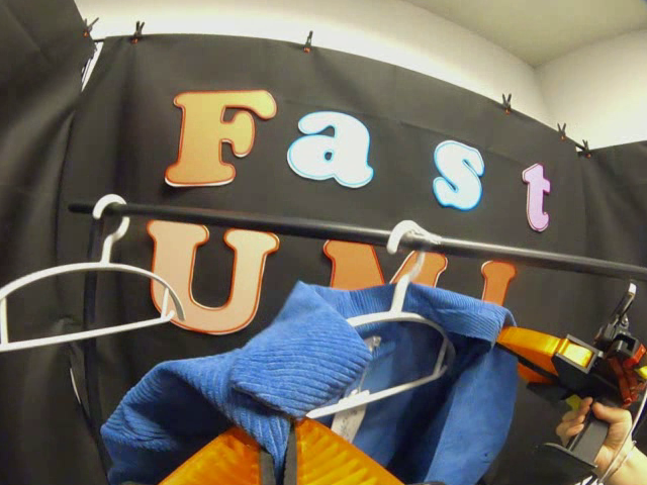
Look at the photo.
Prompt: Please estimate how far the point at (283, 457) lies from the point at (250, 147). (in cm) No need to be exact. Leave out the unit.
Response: 79

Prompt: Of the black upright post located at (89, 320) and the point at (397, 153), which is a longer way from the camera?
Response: point at (397, 153)

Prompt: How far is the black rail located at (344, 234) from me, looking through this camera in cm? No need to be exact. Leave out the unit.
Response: 30

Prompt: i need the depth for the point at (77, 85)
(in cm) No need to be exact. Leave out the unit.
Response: 63

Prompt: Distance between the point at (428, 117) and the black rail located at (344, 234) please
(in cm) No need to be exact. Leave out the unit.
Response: 79

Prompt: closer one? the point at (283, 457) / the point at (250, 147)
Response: point at (283, 457)

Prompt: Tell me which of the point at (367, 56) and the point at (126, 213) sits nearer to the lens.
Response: point at (126, 213)

